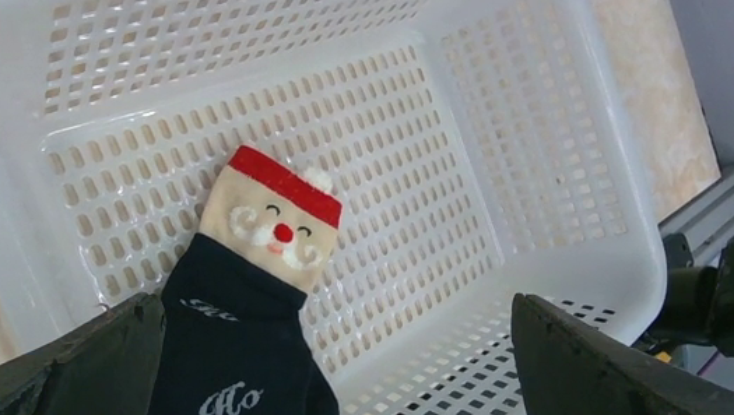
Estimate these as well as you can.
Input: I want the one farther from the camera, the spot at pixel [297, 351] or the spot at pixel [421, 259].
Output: The spot at pixel [421, 259].
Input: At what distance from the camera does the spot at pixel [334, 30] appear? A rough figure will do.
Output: About 358 mm.
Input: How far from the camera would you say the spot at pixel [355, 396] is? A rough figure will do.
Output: About 344 mm.
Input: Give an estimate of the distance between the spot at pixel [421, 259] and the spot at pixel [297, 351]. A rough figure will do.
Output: About 132 mm.
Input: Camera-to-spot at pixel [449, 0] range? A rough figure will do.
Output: About 401 mm.
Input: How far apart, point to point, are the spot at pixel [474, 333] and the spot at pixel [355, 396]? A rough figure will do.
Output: About 92 mm.
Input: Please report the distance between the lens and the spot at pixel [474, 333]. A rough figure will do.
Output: About 388 mm.
